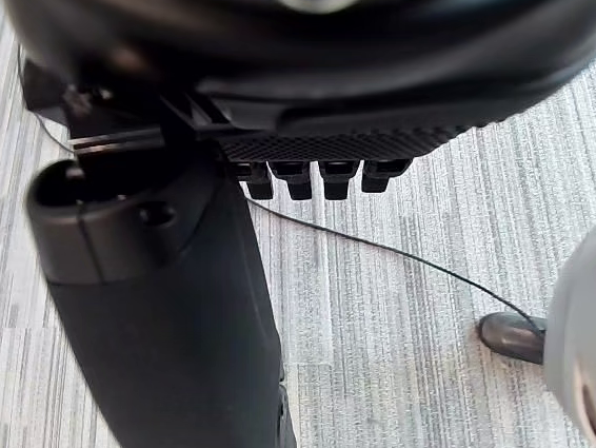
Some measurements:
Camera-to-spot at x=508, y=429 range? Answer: Close to 18.0 inches.
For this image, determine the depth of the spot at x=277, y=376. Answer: The depth is 3.2 inches.
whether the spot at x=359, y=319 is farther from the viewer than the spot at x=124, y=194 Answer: yes
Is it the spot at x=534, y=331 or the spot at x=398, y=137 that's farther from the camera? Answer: Probably the spot at x=534, y=331.
